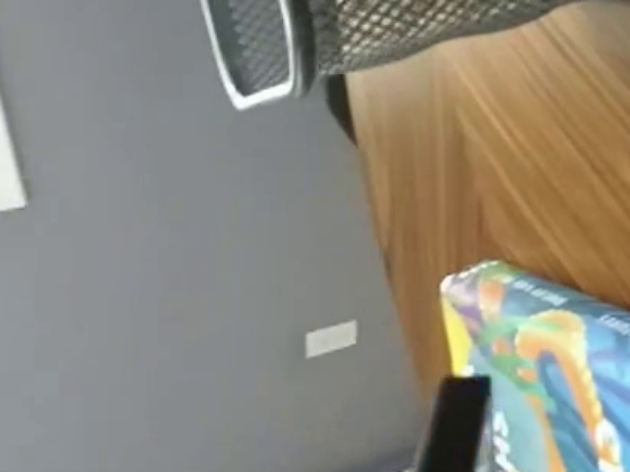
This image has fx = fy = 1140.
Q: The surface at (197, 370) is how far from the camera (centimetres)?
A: About 265.2 cm.
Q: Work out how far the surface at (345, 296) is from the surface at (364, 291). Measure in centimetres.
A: About 4.5 cm.
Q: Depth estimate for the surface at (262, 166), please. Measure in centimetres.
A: About 240.3 cm.
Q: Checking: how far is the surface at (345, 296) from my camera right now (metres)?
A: About 2.700 m.
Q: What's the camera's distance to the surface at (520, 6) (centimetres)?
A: About 34.1 cm.
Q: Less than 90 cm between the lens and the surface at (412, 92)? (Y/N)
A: Y.
